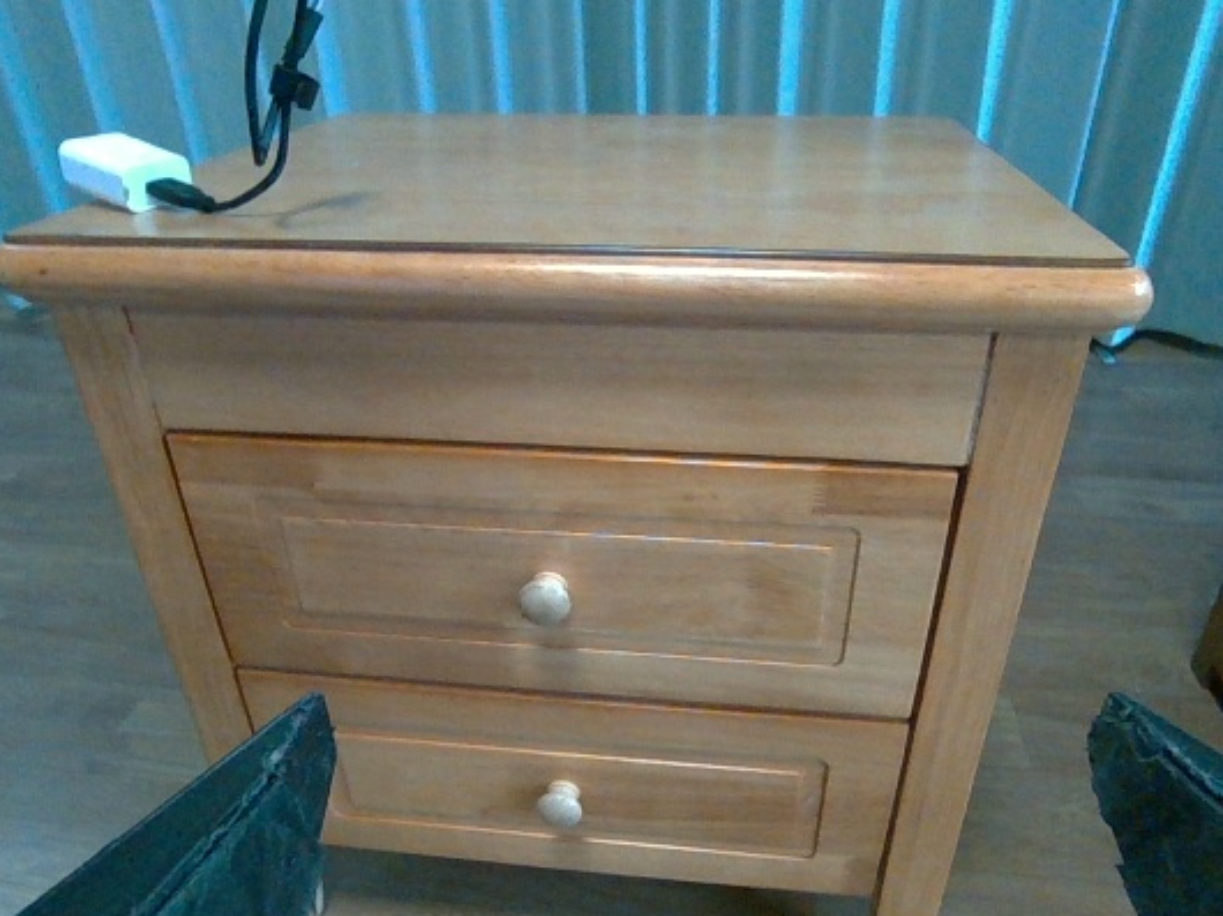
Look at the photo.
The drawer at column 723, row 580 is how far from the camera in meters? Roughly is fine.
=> ~0.44 m.
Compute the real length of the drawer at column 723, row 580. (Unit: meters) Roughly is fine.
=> ~0.37 m.
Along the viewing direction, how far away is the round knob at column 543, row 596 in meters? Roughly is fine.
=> ~0.45 m.
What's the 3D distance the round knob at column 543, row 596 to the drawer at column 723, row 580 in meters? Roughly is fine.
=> ~0.09 m.
